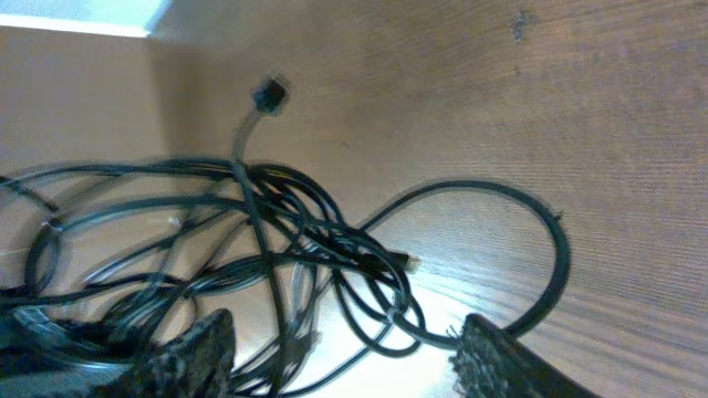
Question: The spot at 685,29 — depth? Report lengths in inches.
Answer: 6.1

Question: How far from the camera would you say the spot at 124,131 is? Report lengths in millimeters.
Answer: 791

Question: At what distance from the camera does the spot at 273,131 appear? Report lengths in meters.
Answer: 0.438

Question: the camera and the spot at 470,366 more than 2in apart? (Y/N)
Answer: Y.

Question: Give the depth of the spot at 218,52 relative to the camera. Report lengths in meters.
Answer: 0.522

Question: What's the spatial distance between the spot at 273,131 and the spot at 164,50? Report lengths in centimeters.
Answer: 45.5

